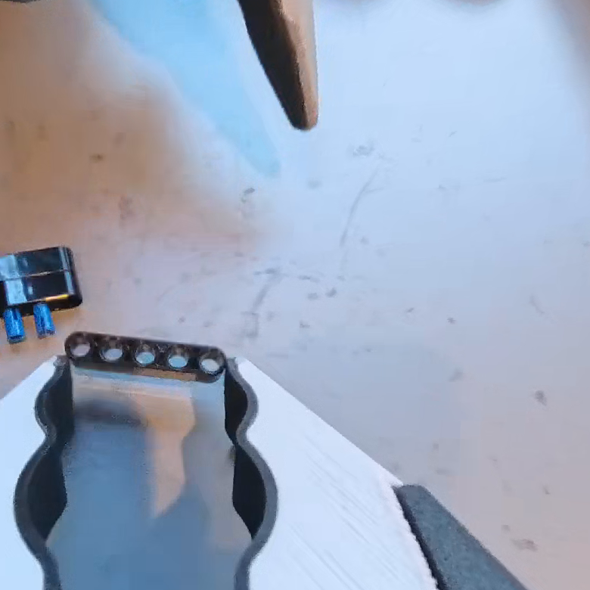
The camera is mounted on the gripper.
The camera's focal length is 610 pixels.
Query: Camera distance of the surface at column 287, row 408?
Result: 116 mm from the camera.
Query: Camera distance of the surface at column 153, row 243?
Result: 183 mm from the camera.
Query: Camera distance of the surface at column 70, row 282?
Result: 161 mm from the camera.
